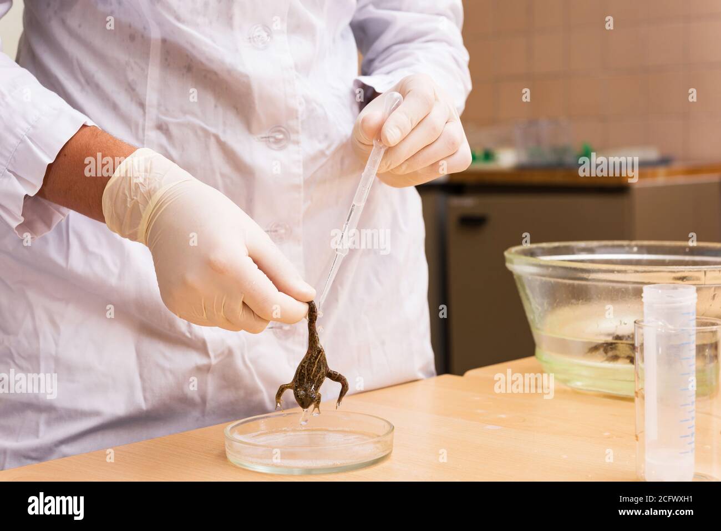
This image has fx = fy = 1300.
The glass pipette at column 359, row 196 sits 0.931m from the camera.
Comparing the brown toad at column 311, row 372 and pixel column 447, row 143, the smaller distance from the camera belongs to the brown toad at column 311, row 372.
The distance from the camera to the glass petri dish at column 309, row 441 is 0.866m.
